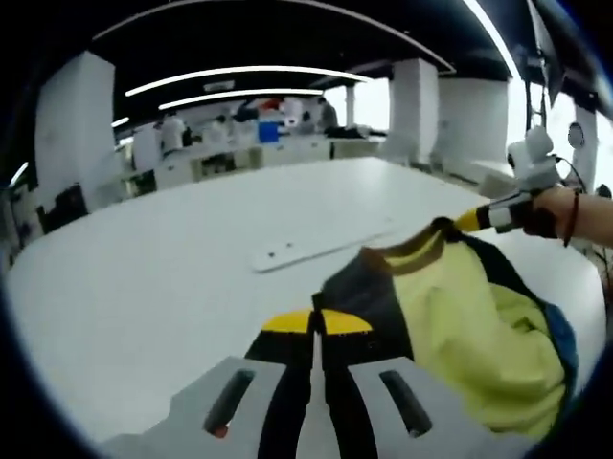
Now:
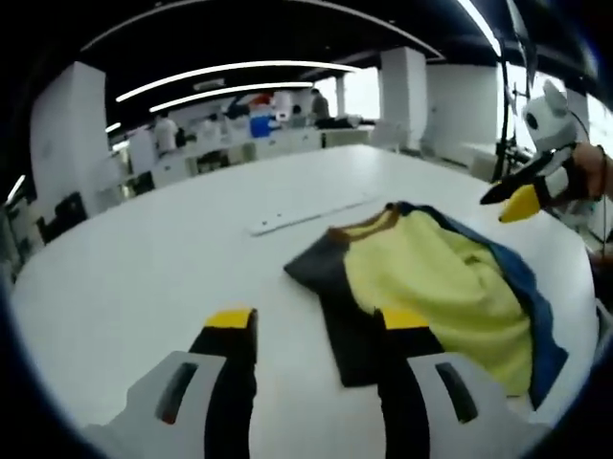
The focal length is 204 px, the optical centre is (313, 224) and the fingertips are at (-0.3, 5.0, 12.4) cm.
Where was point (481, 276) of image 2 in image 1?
[535, 345]
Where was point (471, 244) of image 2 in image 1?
[524, 301]
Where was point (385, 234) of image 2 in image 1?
[430, 268]
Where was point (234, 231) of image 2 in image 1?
[239, 259]
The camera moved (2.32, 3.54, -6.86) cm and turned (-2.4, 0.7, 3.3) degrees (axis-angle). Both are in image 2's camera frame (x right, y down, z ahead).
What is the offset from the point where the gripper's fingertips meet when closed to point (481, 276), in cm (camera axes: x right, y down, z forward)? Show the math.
Match in image 1: (535, 345)
Lens distortion: too large to triangulate
Estimated depth: about 13.5 cm
Right of the camera: about 15.3 cm
Down from the camera: about 4.8 cm
Offset = (right, down, depth) - fingertips = (15.3, 4.8, 13.5) - (-0.3, 5.0, 12.4) = (15.6, -0.2, 1.1) cm
If I closed now, would that point be between the fingertips? no
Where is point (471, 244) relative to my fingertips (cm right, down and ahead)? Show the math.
Match in image 1: (524, 301)
Lens distortion: too large to triangulate
Estimated depth: about 19.1 cm
Right of the camera: about 19.1 cm
Down from the camera: about 2.4 cm
Offset = (right, down, depth) - fingertips = (19.1, 2.4, 19.1) - (-0.3, 5.0, 12.4) = (19.4, -2.6, 6.7) cm
If I closed now, would that point be between the fingertips? no
